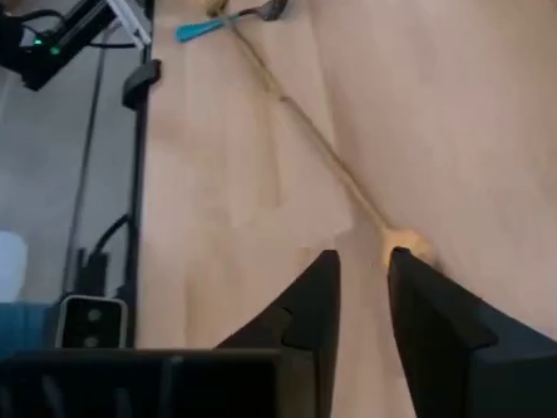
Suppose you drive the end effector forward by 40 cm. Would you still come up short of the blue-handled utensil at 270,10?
nope
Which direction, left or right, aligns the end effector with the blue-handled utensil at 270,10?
left
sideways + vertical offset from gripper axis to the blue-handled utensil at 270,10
6.0 cm to the left, then 8.0 cm up
